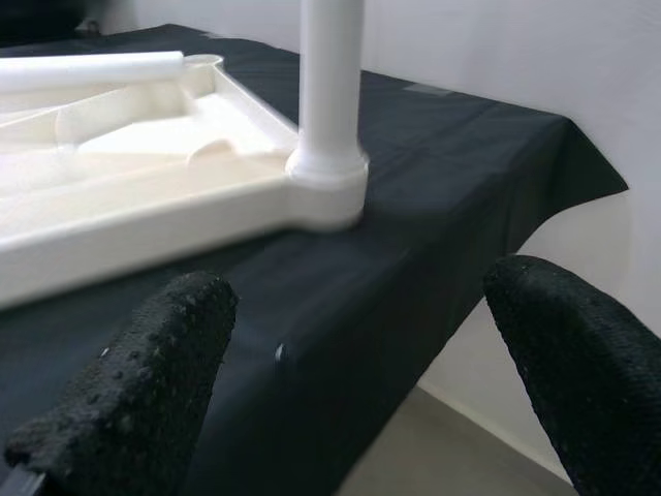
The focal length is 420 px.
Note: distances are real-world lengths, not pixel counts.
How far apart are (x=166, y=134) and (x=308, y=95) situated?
17.9 centimetres

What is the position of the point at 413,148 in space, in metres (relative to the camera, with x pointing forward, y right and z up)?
(0.368, 0.073, 0.093)

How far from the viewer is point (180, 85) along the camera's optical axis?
1.390 ft

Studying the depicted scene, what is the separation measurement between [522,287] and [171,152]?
0.304 m

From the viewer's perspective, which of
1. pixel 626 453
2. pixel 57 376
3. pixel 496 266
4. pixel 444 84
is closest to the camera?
pixel 626 453

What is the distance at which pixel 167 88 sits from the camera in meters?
0.413

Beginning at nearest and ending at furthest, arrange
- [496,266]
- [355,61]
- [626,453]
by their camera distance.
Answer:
[626,453] < [496,266] < [355,61]

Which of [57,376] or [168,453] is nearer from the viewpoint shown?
[168,453]

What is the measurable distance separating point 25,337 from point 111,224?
0.206ft

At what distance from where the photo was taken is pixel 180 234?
22.2 cm

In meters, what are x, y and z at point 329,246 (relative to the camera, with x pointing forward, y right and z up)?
(0.241, -0.002, 0.003)

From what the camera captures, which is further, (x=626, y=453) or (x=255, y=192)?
(x=255, y=192)

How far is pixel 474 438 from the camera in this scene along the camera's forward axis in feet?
2.637

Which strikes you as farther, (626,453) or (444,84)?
(444,84)

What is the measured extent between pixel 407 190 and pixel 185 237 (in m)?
0.160

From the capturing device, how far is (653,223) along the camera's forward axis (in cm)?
42.8

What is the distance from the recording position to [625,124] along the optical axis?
406mm

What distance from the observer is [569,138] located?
43.6 centimetres

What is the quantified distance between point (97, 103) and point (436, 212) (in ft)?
1.036

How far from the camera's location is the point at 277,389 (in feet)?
0.560

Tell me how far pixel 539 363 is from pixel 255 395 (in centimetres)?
11.5

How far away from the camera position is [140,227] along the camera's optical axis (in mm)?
211

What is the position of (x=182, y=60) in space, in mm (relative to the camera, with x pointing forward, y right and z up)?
(433, -160, 204)
